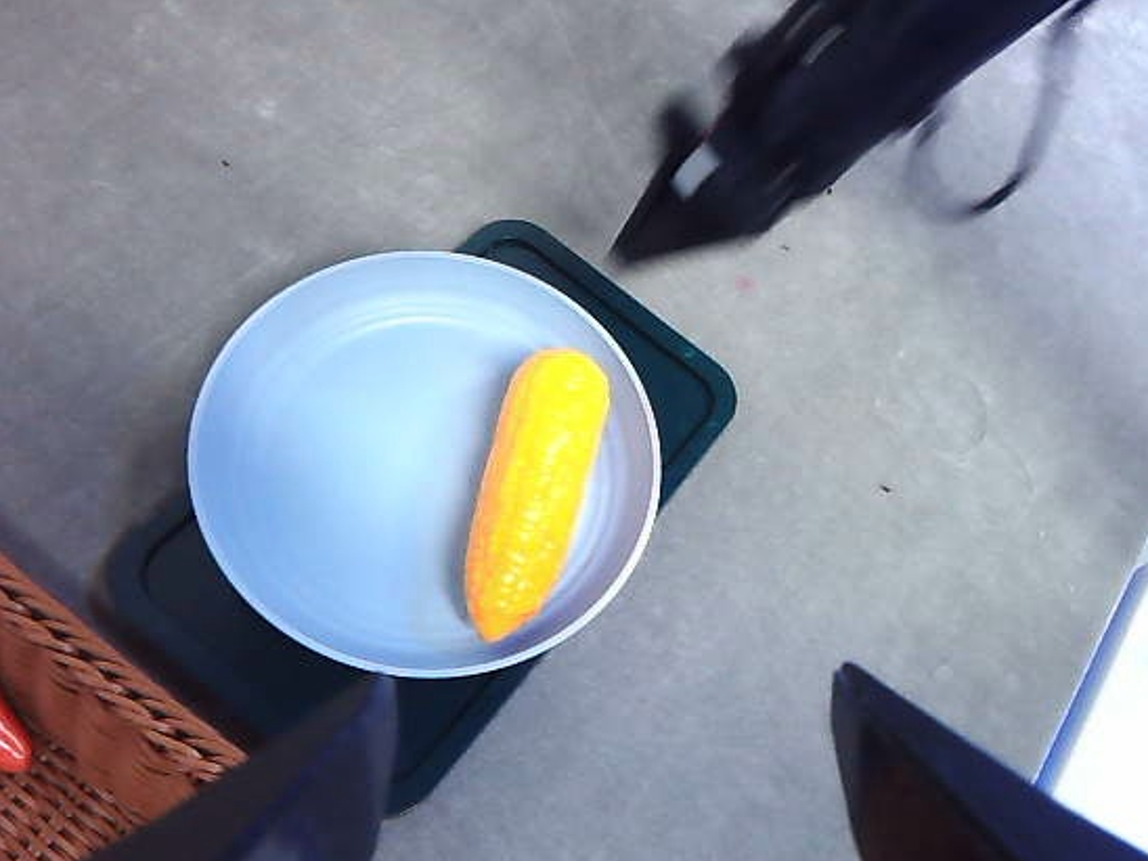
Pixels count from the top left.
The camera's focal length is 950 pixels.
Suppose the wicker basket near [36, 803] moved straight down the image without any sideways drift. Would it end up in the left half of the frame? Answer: Yes
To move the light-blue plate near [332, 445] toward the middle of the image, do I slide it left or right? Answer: Right
